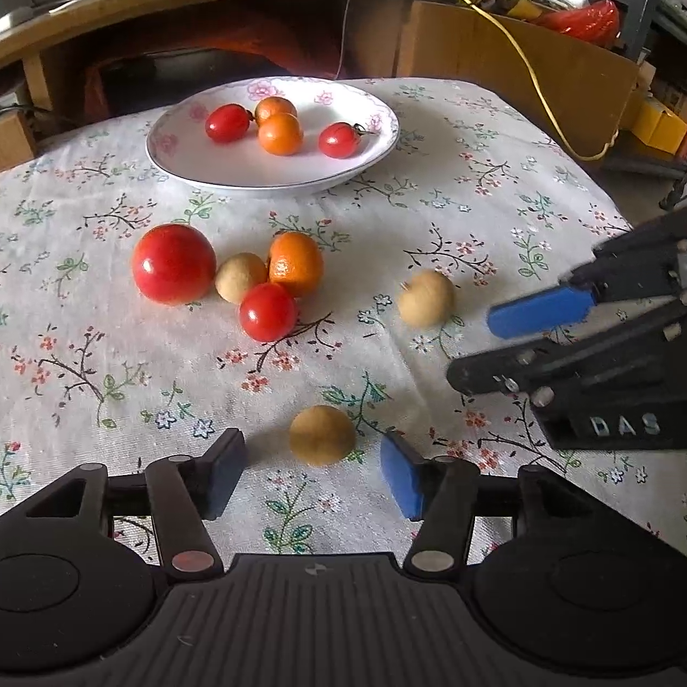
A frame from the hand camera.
Prompt: Which is larger in real life: the cherry tomato @ 269,312 or the big red tomato @ 173,258?
Response: big red tomato

Prompt: Which way across the photo must the white flowered cloth @ 31,364 be dragged so that it reaches the white floral plate @ 239,168? Answer right or left.
Response: right

Prompt: In the photo, is the white flowered cloth @ 31,364 further right or further left than the big red tomato @ 173,258?
Response: left

Prompt: Which side of the image would the white flowered cloth @ 31,364 move toward on its way to the cherry tomato @ 269,312, the left or the right?
Response: right

